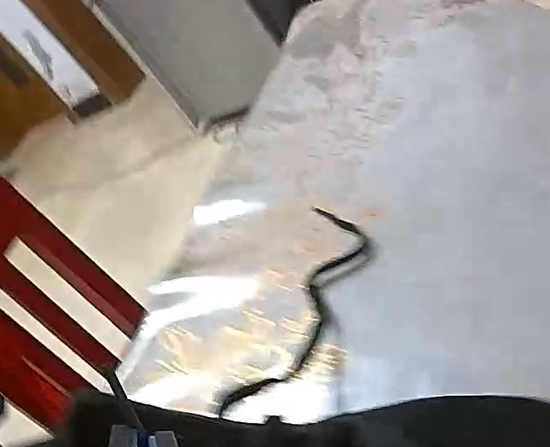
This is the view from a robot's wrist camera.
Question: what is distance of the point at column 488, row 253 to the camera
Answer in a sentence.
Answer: Measured from the camera, the point at column 488, row 253 is 1 ft away.

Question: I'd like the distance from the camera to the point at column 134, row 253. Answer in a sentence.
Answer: The estimated depth of the point at column 134, row 253 from the camera is 7 ft.

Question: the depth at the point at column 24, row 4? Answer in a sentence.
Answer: The point at column 24, row 4 lies at roughly 9 ft from the camera.

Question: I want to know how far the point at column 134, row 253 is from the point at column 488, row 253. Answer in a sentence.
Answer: The distance from the point at column 134, row 253 to the point at column 488, row 253 is 6 ft.

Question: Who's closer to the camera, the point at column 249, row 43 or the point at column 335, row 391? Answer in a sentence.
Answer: Comparing how far the point at column 249, row 43 and the point at column 335, row 391 are from the camera, the nearer is the point at column 335, row 391.

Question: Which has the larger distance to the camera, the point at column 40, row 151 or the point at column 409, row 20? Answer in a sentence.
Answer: Of the point at column 40, row 151 and the point at column 409, row 20, the more distant from the viewpoint is the point at column 40, row 151.

